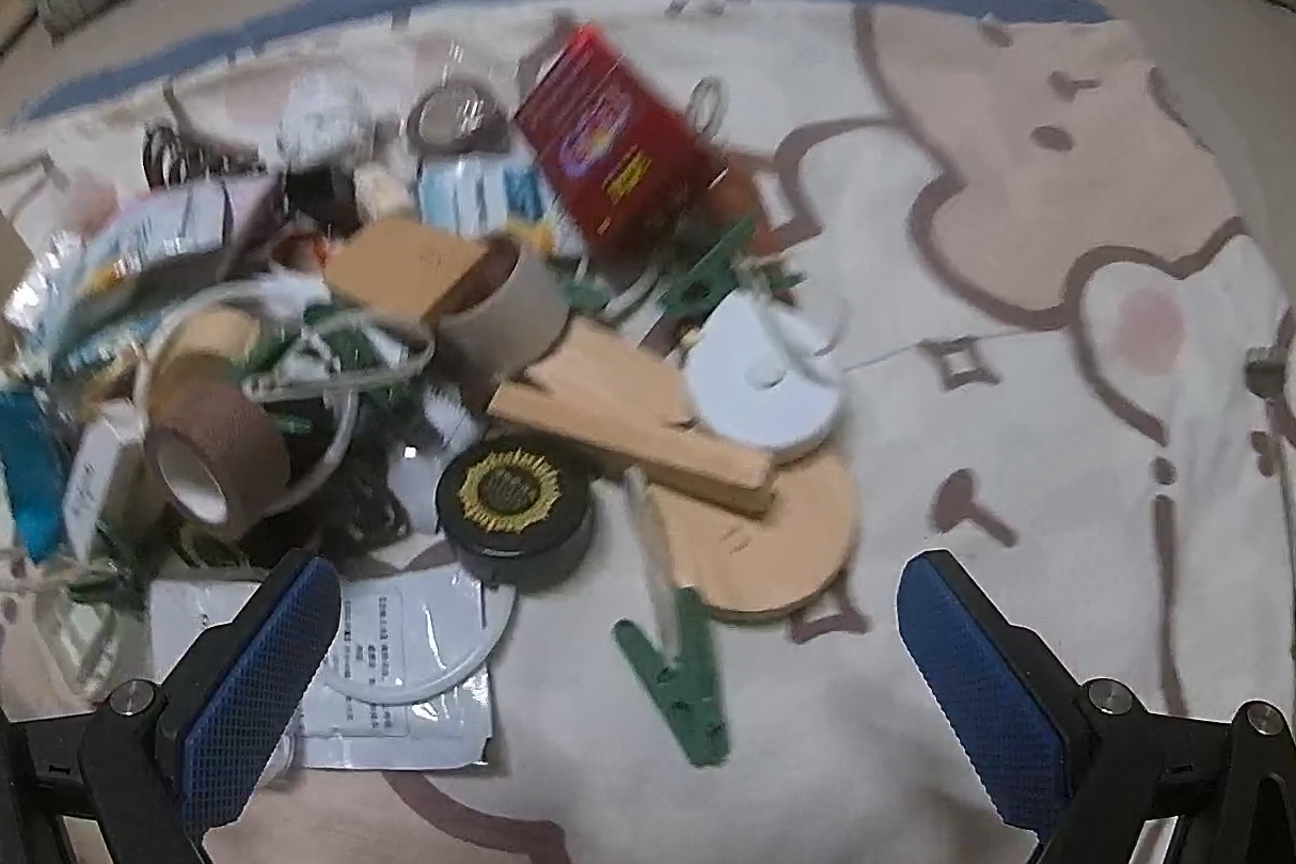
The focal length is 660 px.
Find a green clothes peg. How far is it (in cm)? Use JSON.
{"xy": [682, 682], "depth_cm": 16.4}
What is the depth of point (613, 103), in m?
0.210
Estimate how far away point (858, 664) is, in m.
0.167
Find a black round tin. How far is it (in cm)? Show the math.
Position in the image: (515, 496)
Opposite edges: (505, 435), (526, 590)
Size in pixels = √((526 − 505)² + (590 − 435)²) = 156 px
Physical size ≈ 4.5 cm
Distance = focal length × physical size ÷ size in pixels = 660 × 4.5 ÷ 156 = 19.0 cm
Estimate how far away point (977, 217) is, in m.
0.232
